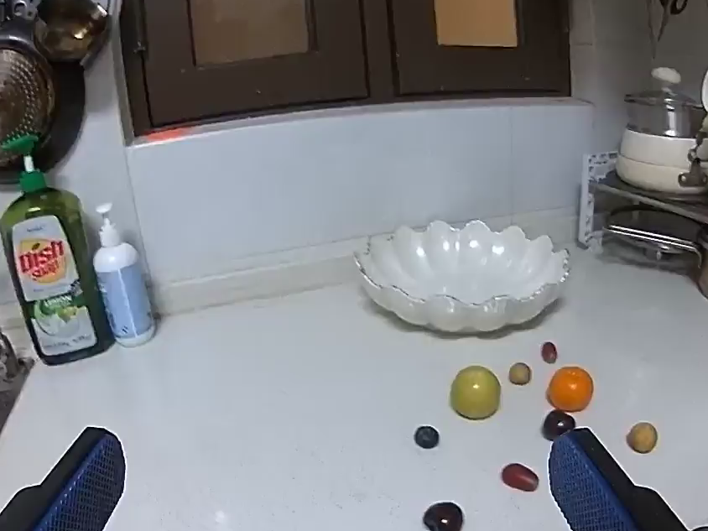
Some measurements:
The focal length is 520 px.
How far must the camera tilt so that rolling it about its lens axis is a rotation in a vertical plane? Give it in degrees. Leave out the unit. 21
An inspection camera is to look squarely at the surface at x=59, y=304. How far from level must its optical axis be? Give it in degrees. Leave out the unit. 1
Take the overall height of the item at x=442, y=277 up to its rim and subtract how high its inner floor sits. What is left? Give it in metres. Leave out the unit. 0.06
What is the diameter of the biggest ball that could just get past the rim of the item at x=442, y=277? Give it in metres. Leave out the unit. 0.27
